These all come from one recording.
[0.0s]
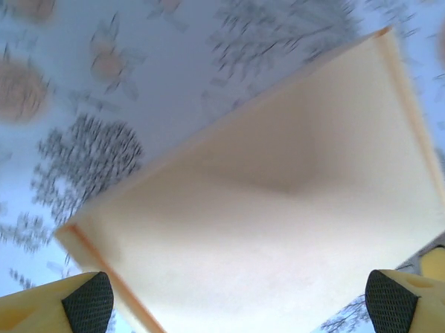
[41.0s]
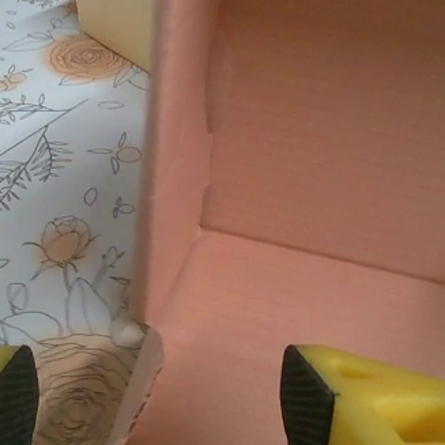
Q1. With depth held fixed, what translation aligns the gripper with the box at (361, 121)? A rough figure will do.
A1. Approximately 5 cm to the right and 3 cm up.

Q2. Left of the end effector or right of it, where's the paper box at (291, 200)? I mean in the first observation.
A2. My answer: right.

